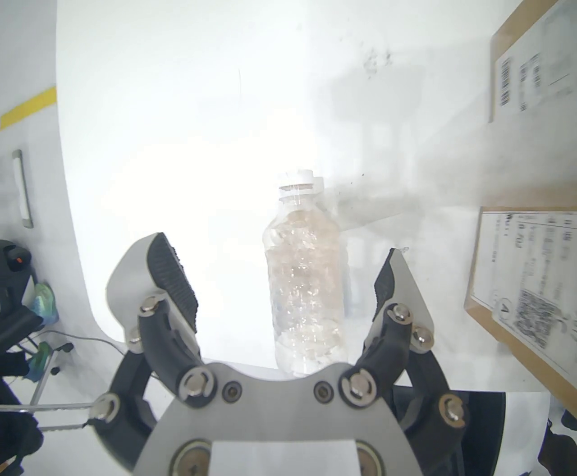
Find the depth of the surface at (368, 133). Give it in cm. 18.8 cm.
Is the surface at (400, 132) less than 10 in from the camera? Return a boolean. True
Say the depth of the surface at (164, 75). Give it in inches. 8.8 in.
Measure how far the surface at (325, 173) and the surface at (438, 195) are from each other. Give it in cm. 10.0 cm.
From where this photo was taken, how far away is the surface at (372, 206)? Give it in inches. 7.8 in.
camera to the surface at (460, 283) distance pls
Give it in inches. 7.5 in.
